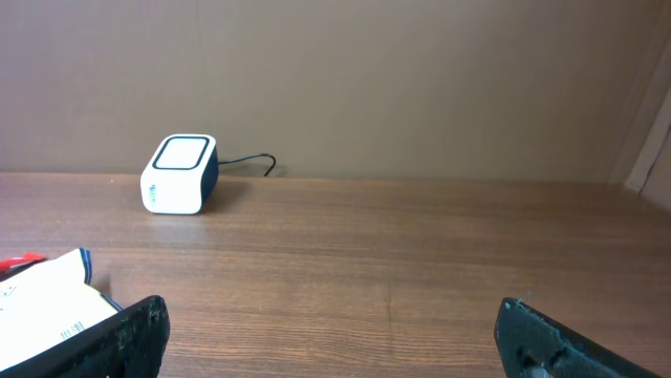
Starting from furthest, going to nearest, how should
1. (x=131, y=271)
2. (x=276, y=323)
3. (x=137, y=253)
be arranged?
1. (x=137, y=253)
2. (x=131, y=271)
3. (x=276, y=323)

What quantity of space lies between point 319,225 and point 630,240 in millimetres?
430

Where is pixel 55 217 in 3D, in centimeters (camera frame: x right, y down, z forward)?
(-40.5, 4.4, 49.1)

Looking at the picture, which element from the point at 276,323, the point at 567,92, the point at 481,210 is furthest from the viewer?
the point at 567,92

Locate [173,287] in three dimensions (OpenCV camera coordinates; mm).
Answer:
(-171, 107, 364)

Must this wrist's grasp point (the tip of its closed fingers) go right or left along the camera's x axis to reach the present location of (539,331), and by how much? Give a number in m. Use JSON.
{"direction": "right", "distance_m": 0.047}

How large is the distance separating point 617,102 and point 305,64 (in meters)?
0.54

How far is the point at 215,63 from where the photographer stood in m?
0.56

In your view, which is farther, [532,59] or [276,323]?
[532,59]

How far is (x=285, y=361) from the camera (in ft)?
0.94

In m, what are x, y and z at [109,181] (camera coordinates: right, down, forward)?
(-0.399, -0.012, 0.605)

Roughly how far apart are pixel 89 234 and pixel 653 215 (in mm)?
835

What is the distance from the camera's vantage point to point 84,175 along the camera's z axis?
24.50 inches

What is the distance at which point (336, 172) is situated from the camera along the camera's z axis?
641mm

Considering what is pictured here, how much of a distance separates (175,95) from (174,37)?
0.306 feet

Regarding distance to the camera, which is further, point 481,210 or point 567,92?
point 567,92

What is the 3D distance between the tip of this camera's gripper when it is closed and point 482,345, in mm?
272

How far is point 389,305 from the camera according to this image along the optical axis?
347 mm

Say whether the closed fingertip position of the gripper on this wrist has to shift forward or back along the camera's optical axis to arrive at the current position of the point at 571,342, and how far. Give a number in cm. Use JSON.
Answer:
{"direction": "back", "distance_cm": 2.7}

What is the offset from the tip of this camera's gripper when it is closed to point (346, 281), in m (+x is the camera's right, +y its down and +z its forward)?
(0.016, 0.069, 0.283)

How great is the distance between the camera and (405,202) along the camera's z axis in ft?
1.82

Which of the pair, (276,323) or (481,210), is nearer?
(276,323)

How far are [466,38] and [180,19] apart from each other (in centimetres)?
45.6

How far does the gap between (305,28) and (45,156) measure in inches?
21.53

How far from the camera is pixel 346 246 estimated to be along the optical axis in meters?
0.44

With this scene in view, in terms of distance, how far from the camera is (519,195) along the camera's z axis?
0.58m

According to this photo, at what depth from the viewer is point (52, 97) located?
59.2 cm
